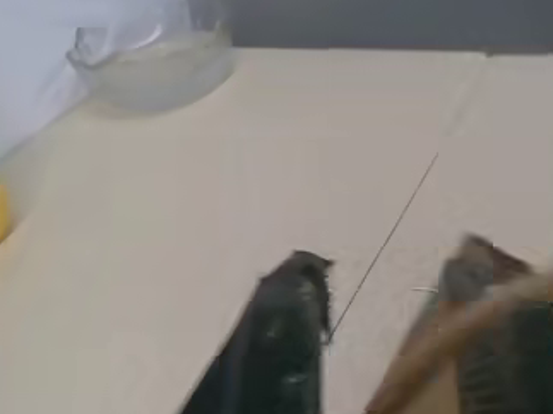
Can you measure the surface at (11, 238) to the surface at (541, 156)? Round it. 0.39 metres
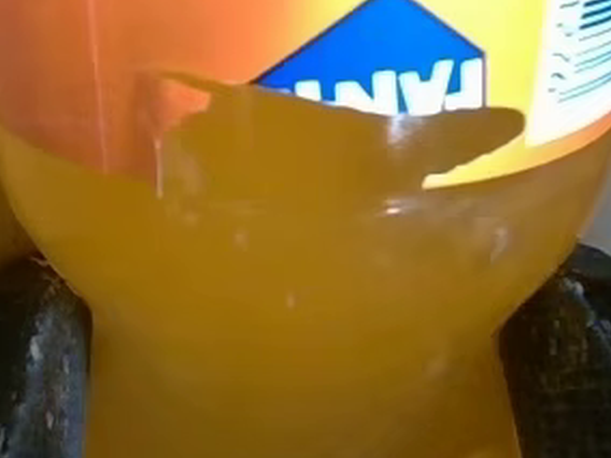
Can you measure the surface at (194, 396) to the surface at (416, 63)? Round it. 0.04 metres
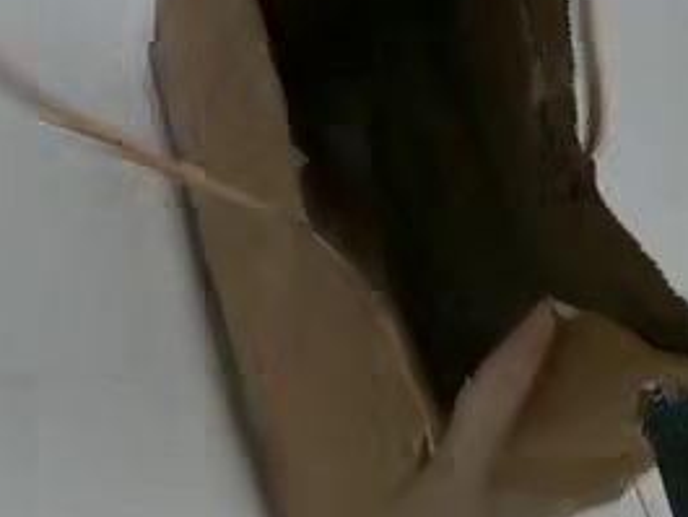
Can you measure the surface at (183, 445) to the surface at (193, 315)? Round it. 0.05 metres
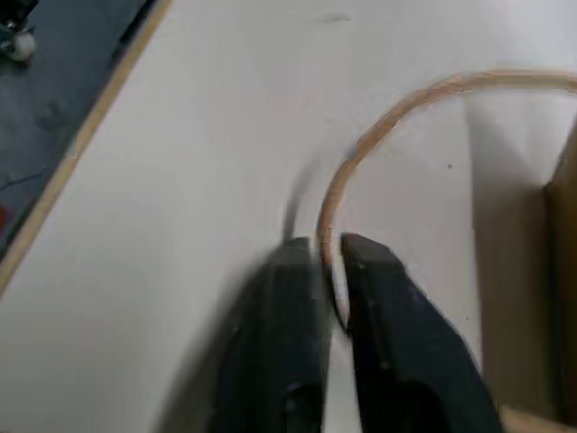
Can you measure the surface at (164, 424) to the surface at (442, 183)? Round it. 0.12 metres
